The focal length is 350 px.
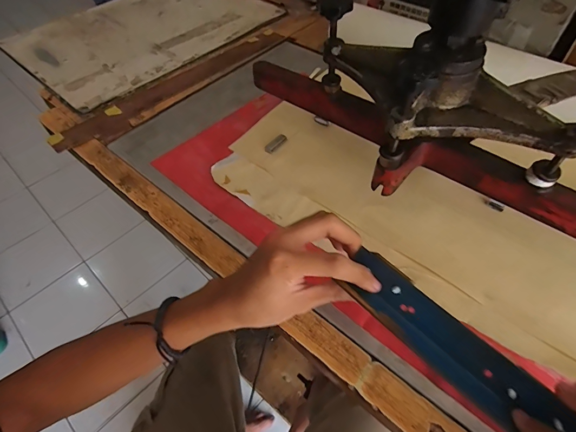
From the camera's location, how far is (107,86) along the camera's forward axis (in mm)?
599

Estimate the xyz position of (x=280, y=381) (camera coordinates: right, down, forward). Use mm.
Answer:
(-23, 528, 1106)

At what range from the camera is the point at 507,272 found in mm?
365

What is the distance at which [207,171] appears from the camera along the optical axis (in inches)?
18.10

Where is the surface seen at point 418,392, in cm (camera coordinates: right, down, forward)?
(11.3, 15.3, 30.1)

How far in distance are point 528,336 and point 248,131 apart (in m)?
0.414

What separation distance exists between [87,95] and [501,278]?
0.653 m

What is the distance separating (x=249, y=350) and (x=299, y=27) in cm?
98.0

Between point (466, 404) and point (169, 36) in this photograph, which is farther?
point (169, 36)

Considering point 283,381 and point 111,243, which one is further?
point 111,243

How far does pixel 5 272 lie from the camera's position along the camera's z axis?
4.643 feet

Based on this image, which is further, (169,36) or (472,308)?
(169,36)

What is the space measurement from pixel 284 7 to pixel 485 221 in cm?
65.4

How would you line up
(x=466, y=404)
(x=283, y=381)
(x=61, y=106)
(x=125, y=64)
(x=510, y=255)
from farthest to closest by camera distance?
(x=283, y=381) → (x=125, y=64) → (x=61, y=106) → (x=510, y=255) → (x=466, y=404)

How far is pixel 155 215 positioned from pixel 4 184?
5.833 feet

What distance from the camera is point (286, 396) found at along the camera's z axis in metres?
1.091

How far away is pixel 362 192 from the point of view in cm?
43.5

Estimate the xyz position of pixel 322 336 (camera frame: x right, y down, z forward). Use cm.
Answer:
(3.3, 11.6, 33.2)

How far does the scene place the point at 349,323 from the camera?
13.30 inches

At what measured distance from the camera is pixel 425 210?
1.380 feet

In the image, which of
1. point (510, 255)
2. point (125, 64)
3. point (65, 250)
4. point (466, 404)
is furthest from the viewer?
point (65, 250)

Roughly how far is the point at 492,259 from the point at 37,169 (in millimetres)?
2092

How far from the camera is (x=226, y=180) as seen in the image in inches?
17.74
